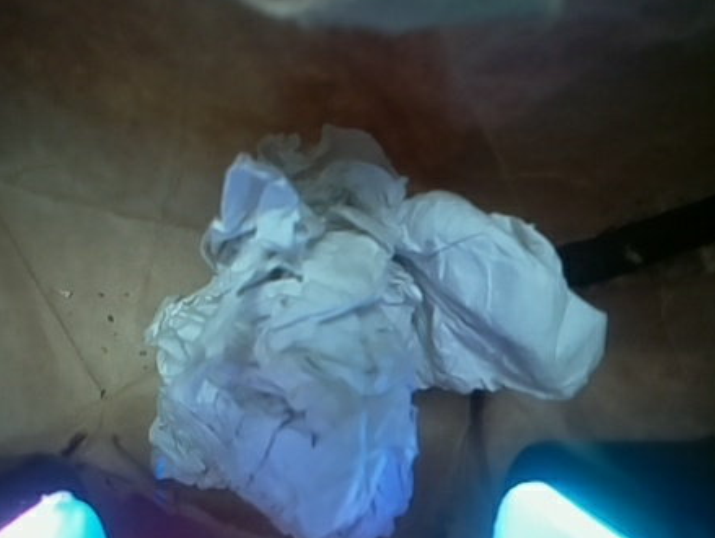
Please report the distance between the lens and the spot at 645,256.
Around 3.4 inches.
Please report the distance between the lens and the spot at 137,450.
Around 3.6 inches.
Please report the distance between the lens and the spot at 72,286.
Around 3.8 inches.
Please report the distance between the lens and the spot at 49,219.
Around 3.9 inches.
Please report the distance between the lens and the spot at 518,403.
Around 4.4 inches.
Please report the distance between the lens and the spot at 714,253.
Around 3.0 inches.
